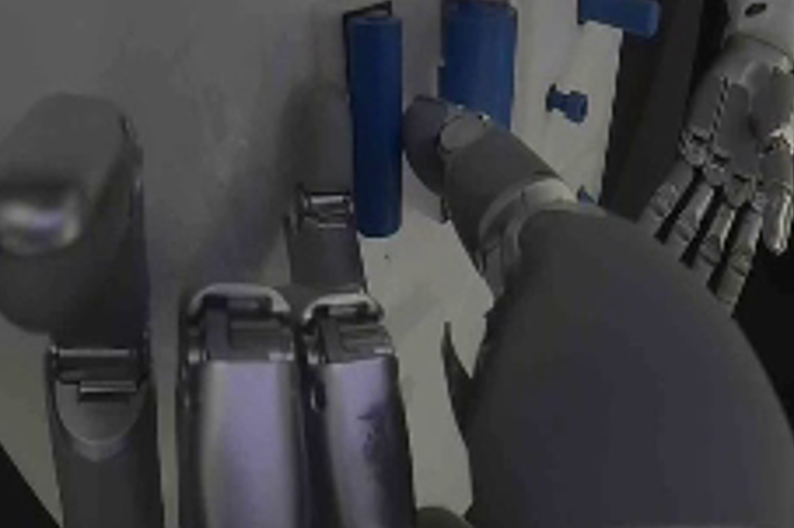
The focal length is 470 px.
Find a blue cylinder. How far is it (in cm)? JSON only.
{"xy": [480, 33], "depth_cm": 15.9}
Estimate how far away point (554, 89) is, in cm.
26.8
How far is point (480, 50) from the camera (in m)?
0.16
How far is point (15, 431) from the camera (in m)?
0.10
